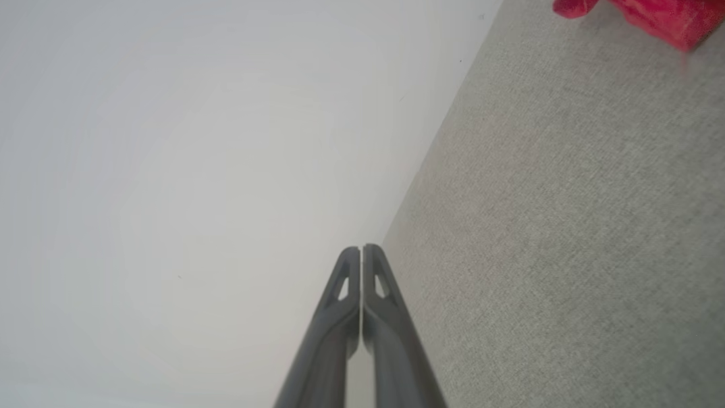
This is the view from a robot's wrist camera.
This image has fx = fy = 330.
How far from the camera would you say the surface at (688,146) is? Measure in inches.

5.4 in or so.

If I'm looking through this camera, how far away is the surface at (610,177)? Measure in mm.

Maybe 168 mm.

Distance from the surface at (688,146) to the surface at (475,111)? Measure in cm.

Approximately 19.7 cm.

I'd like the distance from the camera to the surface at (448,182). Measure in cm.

About 33.0 cm from the camera.

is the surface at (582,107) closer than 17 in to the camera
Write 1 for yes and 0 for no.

1

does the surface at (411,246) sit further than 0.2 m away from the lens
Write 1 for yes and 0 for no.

1

